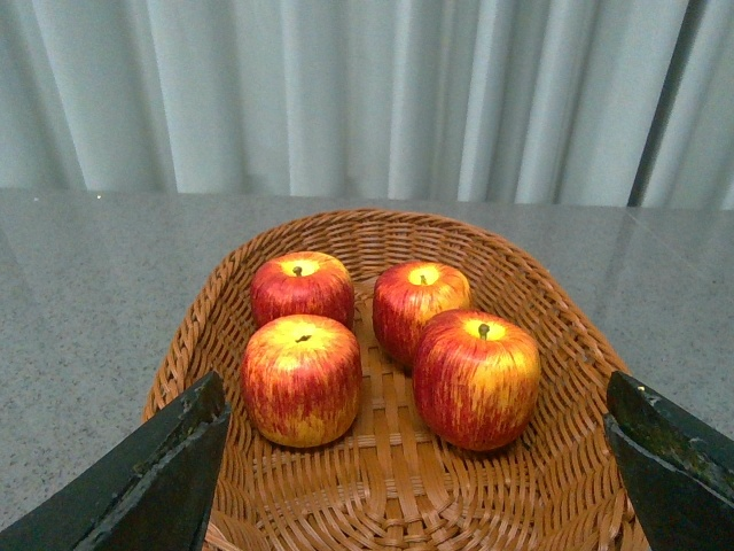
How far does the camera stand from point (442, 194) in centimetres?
67.7

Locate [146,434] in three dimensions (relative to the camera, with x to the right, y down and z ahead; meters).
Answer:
(-0.037, 0.025, 0.076)

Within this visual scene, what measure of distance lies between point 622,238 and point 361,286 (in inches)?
13.60

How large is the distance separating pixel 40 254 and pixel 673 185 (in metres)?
0.809

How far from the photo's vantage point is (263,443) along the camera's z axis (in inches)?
10.07

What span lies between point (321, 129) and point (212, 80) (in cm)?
15.2

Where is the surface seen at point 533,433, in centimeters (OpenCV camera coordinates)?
(9.5, 8.6, 26.1)

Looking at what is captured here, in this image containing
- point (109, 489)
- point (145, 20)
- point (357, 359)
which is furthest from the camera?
point (145, 20)

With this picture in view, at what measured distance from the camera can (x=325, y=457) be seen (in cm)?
25.1

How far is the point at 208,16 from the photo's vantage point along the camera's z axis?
1.827ft

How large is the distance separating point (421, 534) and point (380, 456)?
0.157ft

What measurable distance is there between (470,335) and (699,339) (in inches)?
10.25

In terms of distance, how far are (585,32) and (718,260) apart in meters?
0.314

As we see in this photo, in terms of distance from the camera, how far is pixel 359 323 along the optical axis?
1.198 ft

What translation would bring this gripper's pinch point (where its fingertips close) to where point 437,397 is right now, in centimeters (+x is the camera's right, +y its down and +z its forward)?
(2.8, 3.8, 13.5)

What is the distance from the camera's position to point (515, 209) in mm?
628

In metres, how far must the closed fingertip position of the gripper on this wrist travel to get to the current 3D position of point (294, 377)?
0.136

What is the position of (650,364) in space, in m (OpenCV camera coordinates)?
(0.217, 0.062, 0.347)

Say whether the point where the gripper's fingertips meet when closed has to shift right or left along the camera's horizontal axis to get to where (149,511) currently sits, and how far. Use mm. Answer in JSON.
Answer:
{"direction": "left", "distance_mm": 42}

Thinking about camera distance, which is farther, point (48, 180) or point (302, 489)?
point (48, 180)

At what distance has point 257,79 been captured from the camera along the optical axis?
0.613m

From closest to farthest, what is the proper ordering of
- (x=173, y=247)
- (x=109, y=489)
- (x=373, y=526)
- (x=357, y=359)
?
(x=109, y=489), (x=373, y=526), (x=357, y=359), (x=173, y=247)

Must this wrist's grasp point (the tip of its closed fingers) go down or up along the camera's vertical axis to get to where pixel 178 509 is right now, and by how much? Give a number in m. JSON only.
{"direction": "down", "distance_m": 0.017}

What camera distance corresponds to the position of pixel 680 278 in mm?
466

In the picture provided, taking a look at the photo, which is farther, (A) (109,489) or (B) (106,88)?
(B) (106,88)

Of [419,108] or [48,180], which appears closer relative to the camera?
[419,108]

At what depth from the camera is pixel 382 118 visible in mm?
625
